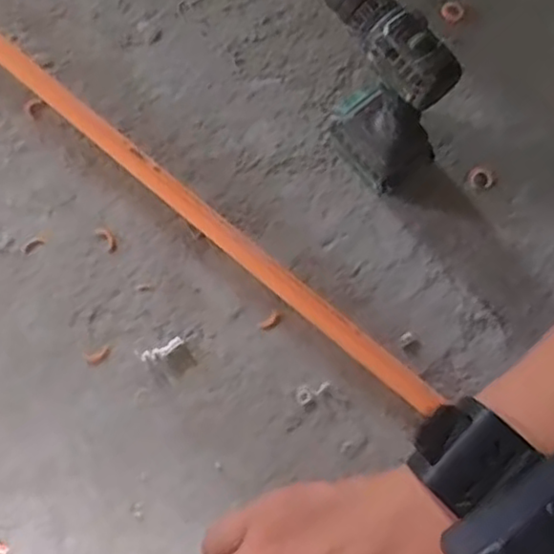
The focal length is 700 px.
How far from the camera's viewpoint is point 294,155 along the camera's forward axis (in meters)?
0.785

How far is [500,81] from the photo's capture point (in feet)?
2.855

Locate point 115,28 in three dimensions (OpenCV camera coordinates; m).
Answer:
(-0.194, -0.298, 0.824)

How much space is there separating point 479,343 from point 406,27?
343 mm

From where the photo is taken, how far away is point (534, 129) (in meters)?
0.869

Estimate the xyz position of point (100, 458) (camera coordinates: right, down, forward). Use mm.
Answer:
(-172, 177, 708)

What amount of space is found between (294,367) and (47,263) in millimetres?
284

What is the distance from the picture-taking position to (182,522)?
27.22 inches

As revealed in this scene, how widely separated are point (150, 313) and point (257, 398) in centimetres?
14.2

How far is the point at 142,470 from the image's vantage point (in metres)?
0.707

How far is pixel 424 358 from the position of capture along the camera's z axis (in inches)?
29.00

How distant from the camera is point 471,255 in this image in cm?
76.8

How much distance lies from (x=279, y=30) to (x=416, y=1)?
173 millimetres

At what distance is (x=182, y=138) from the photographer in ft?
2.566

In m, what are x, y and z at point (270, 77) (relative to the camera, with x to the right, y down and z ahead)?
(-0.007, -0.233, 0.805)

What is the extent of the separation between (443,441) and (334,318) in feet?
1.521

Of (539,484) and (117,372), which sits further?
(117,372)

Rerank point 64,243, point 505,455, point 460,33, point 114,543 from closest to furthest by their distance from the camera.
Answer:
point 505,455 < point 114,543 < point 64,243 < point 460,33

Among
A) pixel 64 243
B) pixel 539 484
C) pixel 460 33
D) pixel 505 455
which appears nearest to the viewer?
pixel 539 484

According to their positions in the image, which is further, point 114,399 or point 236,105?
point 236,105

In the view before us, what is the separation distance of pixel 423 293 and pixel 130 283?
1.020ft

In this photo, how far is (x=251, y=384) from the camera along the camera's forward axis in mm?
728

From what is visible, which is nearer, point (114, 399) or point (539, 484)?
point (539, 484)
